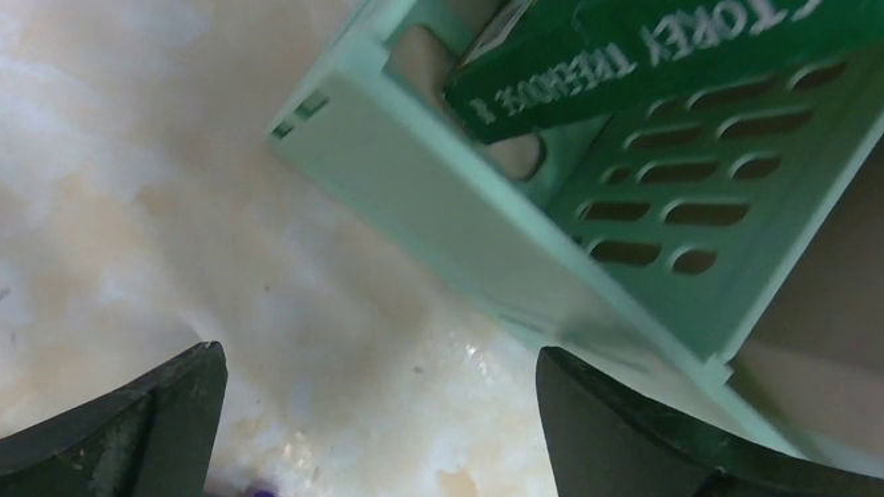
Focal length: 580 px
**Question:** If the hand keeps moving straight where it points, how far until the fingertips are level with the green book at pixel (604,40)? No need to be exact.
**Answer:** approximately 1 inch

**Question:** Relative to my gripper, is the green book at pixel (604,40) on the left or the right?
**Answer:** right

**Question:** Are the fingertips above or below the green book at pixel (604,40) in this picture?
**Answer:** below

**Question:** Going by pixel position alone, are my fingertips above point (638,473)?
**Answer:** yes

